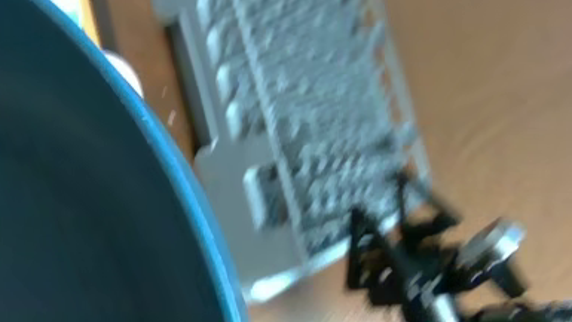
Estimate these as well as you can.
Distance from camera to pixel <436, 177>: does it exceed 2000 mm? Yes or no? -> no
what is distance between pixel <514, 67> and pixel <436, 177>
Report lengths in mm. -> around 254 mm
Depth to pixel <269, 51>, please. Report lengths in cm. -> around 64.9 cm
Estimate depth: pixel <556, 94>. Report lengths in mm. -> around 941 mm
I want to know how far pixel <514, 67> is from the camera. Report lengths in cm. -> around 97.0 cm
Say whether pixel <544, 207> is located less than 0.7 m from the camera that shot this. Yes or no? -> no
